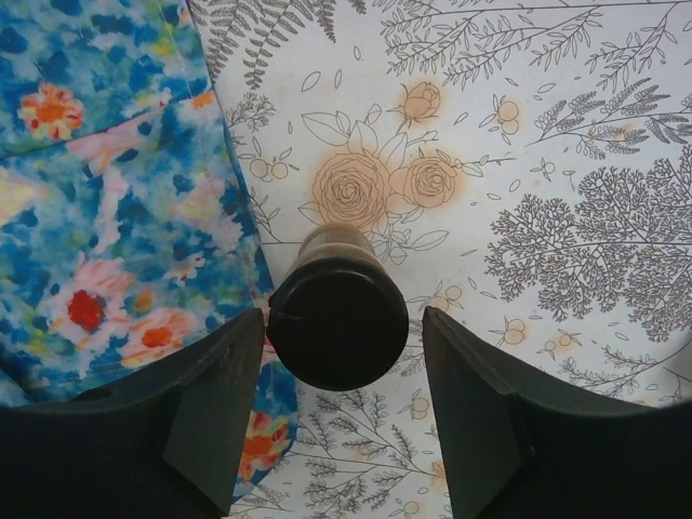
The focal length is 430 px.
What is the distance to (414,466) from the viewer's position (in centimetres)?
25.2

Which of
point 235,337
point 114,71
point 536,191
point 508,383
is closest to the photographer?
point 508,383

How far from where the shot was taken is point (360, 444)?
0.812 ft

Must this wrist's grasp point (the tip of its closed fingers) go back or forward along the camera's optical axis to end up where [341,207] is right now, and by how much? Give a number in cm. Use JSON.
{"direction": "forward", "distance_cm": 7.1}

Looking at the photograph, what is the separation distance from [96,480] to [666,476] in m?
0.065

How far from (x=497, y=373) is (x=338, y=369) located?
0.049 metres

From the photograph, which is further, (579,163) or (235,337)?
(579,163)

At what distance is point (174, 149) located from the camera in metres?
0.196

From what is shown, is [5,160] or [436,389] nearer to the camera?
[436,389]

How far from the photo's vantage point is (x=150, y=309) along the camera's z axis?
21.3 centimetres

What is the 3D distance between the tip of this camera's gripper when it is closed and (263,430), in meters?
0.099

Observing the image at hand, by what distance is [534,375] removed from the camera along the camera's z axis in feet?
0.285

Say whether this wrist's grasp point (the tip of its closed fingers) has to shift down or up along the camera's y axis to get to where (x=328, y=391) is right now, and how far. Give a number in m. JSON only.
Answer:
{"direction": "down", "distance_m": 0.053}

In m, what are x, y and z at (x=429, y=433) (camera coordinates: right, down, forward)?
(0.049, 0.099, 0.247)

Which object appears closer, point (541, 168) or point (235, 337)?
point (235, 337)

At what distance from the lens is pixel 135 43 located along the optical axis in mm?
197

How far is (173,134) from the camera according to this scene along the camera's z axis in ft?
0.653

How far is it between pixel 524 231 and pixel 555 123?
57 mm

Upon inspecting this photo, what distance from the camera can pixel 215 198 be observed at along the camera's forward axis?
7.92 inches

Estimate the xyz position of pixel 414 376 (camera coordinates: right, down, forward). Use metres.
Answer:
(0.039, 0.064, 0.240)

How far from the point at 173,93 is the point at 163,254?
0.076 m

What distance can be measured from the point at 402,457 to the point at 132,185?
0.209 metres

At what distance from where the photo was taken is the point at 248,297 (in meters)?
0.220

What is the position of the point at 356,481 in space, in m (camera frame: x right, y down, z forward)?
(0.006, 0.130, 0.252)

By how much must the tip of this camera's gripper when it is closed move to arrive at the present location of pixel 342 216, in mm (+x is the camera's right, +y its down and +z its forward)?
(-1, -44, 72)

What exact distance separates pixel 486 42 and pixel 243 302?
177 millimetres

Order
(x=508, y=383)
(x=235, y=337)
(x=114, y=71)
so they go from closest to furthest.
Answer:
(x=508, y=383)
(x=235, y=337)
(x=114, y=71)
